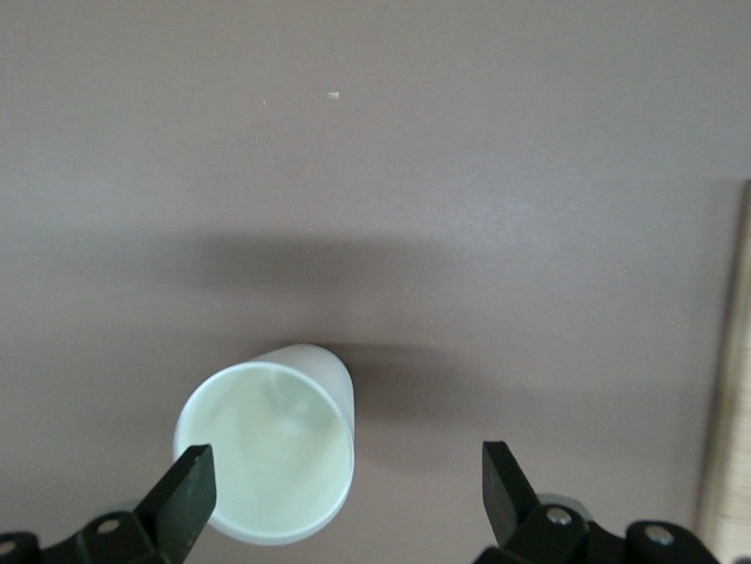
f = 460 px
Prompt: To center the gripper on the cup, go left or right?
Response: left

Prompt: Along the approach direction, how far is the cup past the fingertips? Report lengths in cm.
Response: 8.7

